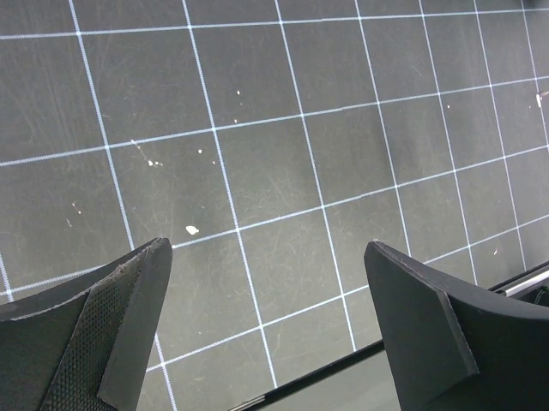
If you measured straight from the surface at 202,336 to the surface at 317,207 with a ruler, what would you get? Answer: 18.7 cm.
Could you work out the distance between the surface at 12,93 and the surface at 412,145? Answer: 43.5 cm.
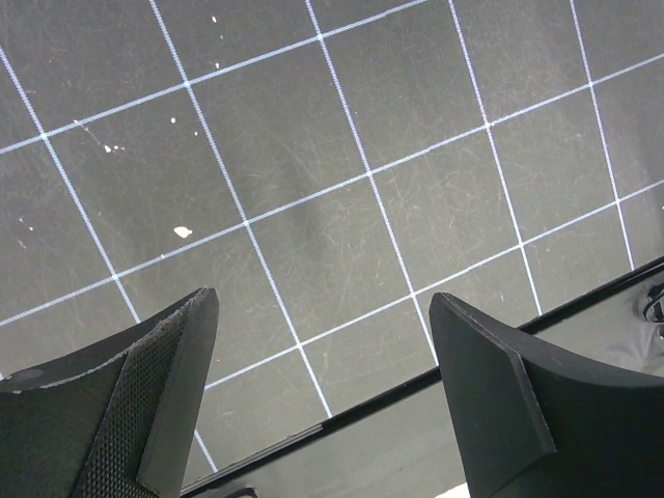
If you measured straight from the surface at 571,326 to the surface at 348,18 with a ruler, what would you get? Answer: 33.2 cm.
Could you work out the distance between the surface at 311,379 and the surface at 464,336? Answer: 24.9 cm.
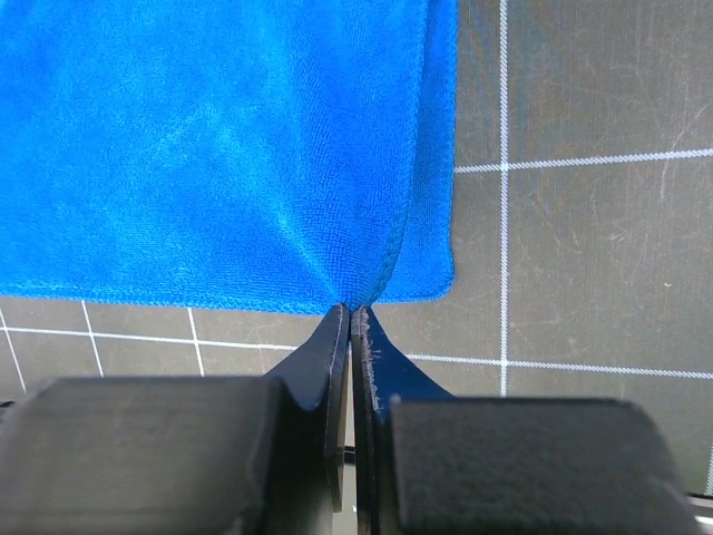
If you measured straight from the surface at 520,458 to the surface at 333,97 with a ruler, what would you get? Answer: 16.4 cm.
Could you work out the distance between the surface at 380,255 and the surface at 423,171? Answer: 6.5 cm.
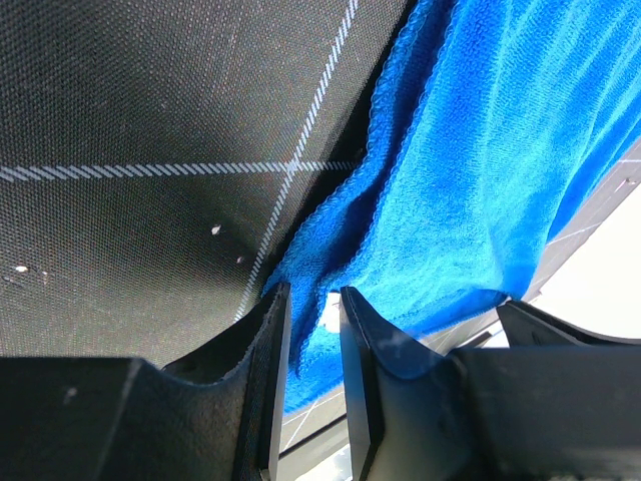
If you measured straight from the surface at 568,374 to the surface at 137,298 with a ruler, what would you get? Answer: 10.4 cm.
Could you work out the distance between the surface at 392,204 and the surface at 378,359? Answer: 8.1 cm.
